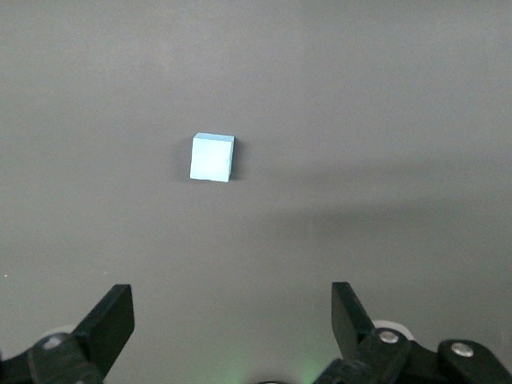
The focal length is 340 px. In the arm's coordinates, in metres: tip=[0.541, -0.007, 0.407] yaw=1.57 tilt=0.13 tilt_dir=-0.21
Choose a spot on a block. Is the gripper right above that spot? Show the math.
Block: at (212, 150)
Spot straight below the gripper: (255, 159)
Offset right in the image: about -0.062 m
Offset up in the image: about 0.026 m
Image right, in the arm's axes = (cos(yaw), sin(yaw)) = (cos(1.57), sin(1.57)) = (0.001, 1.000)
Image up, in the arm's axes = (-sin(yaw), cos(yaw)) = (-1.000, 0.001)
Move = offset right * image right + offset up * image up = -0.062 * (0.001, 1.000) + 0.026 * (-1.000, 0.001) = (-0.026, -0.062) m
Target = tip + move = (0.541, -0.007) + (-0.026, -0.062) = (0.515, -0.069) m
Distance to move = sqrt((-0.026)^2 + (-0.062)^2) = 0.067 m
Lined up (within 0.02 m)? 0.067 >= 0.02, so no
